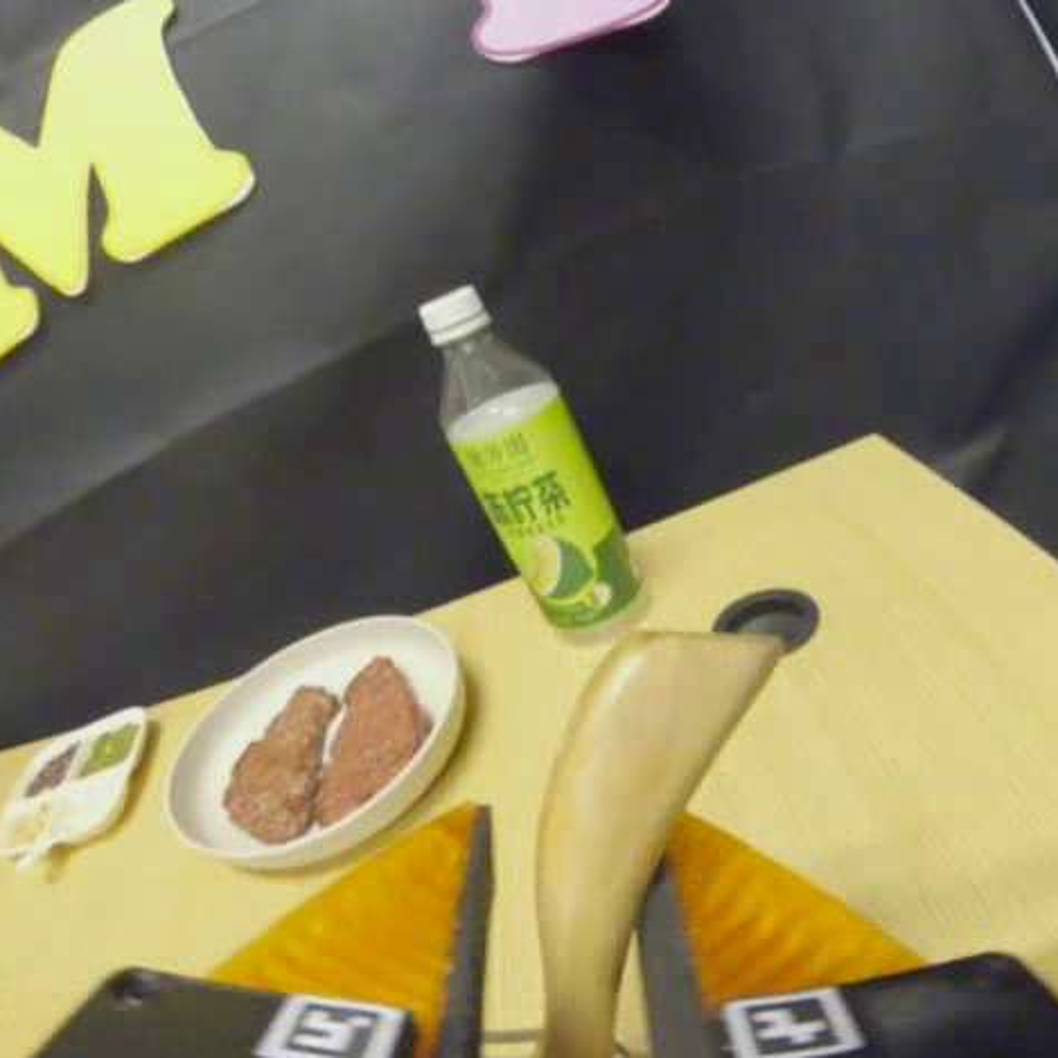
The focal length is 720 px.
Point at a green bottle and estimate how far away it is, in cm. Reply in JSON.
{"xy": [533, 470], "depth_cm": 36.2}
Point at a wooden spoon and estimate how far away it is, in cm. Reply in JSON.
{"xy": [612, 867], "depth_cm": 10.0}
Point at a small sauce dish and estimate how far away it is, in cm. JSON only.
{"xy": [71, 783], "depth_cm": 45.3}
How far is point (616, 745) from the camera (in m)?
0.10
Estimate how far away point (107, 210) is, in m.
0.49
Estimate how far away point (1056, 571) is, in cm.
29.2
